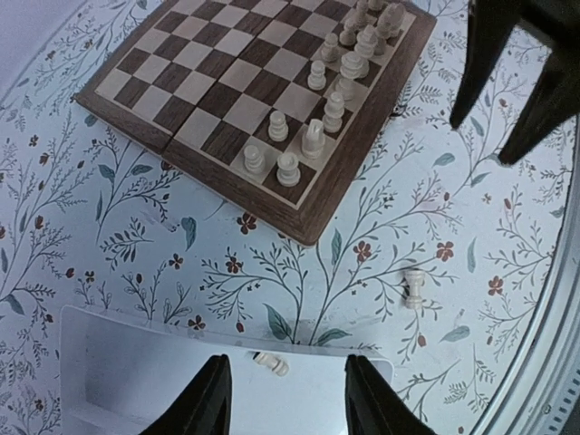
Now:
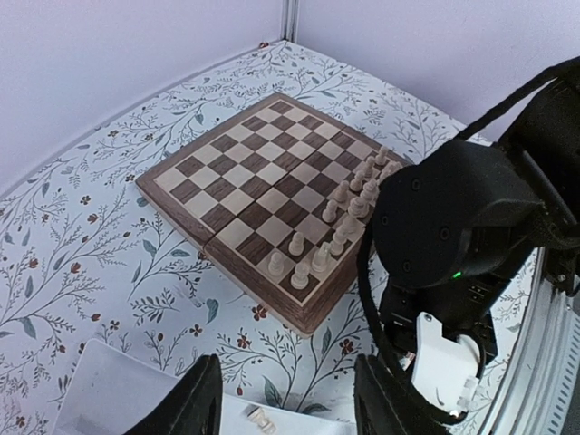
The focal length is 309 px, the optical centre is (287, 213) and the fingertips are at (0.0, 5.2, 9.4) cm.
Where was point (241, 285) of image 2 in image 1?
[216, 193]
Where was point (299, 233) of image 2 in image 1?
[278, 112]
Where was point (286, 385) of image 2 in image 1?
[294, 311]
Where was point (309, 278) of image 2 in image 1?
[301, 170]
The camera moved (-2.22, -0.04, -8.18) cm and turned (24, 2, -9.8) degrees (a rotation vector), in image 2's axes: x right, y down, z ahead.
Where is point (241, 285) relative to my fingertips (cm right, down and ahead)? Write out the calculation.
Same point in image 1: (216, 193)
Lens distortion: small
Corrected for the turn = (216, 193) rotated by (-24, -2, 9.8) degrees = (193, 313)
Shift in x = 193 - 241 = -48 px
Pixels from centre = 193 - 287 = -94 px
Depth = (focal length × move right - pixels from centre × move ahead) / shift = (309 × (-2.22) - (-94) × (-8.18)) / (-48) = (-685.98 - 768.92) / (-48) = -1454.9 / (-48) = 30.3 cm
Right of the camera = (x - centre x) × depth / focal length = (241 - 287) × 30.3 / 309 = -4.5 cm
Down from the camera = (y - centre y) × depth / focal length = (285 - 213) × 30.3 / 309 = 7.1 cm
From the fingertips = (right, down, depth) - fingertips = (-4.5, 7.1, 30.3) - (0.0, 5.2, 9.4) = (-4.5, 1.9, 20.9) cm
Between the fingers? no
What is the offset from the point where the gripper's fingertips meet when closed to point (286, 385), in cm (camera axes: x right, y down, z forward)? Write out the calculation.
Same point in image 1: (294, 311)
Lens distortion: too large to triangulate
Depth by eye ≈ 26.3 cm
Right of the camera ≈ -0.1 cm
Down from the camera ≈ 16.4 cm
From the fingertips = (right, down, depth) - fingertips = (-0.1, 16.4, 26.3) - (0.0, 5.2, 9.4) = (-0.1, 11.2, 16.9) cm
Between the fingers? no
